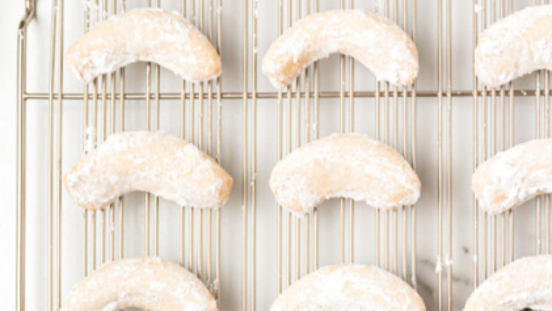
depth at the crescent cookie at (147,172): 21 inches
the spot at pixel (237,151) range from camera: 22 inches
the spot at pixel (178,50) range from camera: 21 inches
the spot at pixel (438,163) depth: 22 inches
